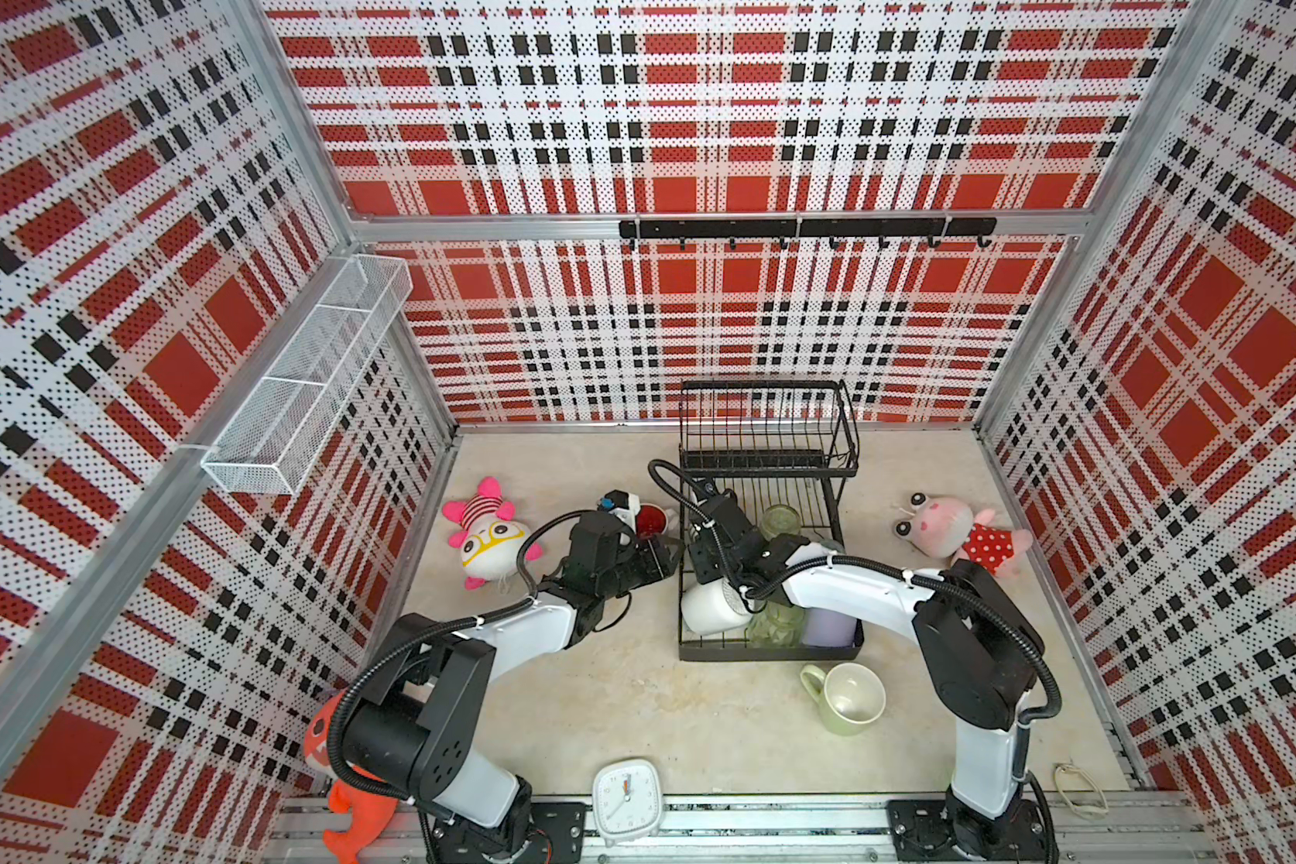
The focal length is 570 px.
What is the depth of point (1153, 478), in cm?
82.2
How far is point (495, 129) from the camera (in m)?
0.820
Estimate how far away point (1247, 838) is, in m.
0.691
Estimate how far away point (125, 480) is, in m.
0.570
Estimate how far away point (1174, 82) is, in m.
0.754
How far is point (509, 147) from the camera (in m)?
0.836
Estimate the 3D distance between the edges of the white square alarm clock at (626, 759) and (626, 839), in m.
0.093
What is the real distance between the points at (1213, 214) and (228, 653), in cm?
134.6
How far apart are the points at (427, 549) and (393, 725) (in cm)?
64.2
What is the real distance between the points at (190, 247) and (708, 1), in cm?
68.3
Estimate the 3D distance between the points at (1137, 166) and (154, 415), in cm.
130.3
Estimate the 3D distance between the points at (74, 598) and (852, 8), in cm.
104.6
